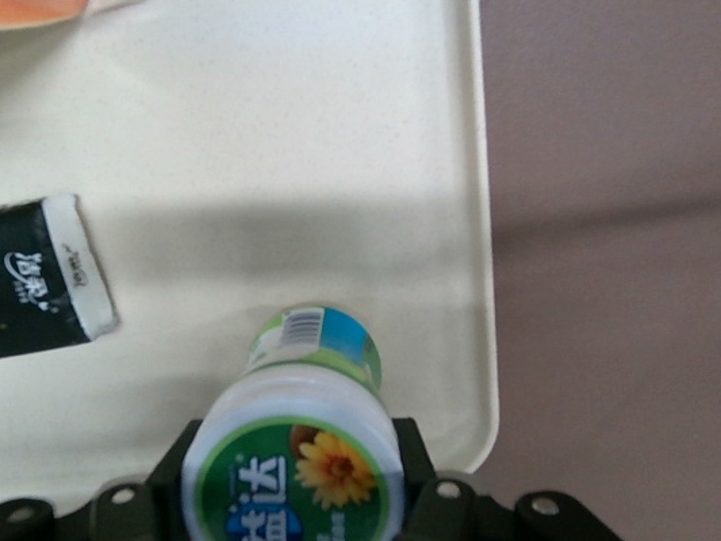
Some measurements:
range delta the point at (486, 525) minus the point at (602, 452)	-0.130m
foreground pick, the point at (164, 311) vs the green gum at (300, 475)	the green gum at (300, 475)
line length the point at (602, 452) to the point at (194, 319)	0.185m
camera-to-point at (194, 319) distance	0.211m
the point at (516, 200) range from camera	0.200m
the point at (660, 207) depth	0.201m
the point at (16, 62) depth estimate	0.180m
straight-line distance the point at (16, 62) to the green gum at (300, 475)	0.176m
